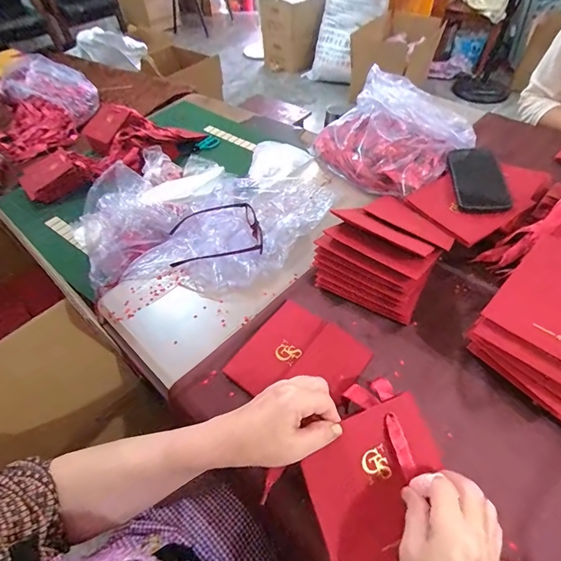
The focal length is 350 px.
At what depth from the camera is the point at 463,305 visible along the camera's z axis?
0.501 metres

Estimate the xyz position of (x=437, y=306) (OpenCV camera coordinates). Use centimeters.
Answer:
(22.4, 3.8, 49.9)

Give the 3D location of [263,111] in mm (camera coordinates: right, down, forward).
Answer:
(-103, -1001, 2065)

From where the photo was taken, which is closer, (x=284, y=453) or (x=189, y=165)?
(x=284, y=453)

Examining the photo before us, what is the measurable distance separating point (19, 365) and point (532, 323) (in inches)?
24.82

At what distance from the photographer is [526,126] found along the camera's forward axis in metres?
0.817

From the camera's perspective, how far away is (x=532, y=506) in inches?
13.45

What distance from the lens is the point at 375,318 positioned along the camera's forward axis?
489 mm

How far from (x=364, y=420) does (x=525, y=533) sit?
0.177 m

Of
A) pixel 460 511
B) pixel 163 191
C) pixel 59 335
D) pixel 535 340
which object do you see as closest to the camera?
pixel 460 511

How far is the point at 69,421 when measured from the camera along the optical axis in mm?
504

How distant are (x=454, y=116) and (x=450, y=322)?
1.358ft

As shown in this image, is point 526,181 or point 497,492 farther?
point 526,181

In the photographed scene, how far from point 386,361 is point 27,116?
5.292ft

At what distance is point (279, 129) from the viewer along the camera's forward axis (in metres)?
1.459

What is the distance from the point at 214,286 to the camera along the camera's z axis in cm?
53.2

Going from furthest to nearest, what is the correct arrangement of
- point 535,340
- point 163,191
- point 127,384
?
point 163,191 → point 127,384 → point 535,340

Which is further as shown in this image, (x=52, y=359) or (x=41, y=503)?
(x=52, y=359)

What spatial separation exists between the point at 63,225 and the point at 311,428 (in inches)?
40.59

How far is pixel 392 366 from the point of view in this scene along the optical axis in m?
0.445

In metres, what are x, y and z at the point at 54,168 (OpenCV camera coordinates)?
(-0.732, -0.362, 1.130)

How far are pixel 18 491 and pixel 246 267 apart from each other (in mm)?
343

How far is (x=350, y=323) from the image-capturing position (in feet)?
1.579
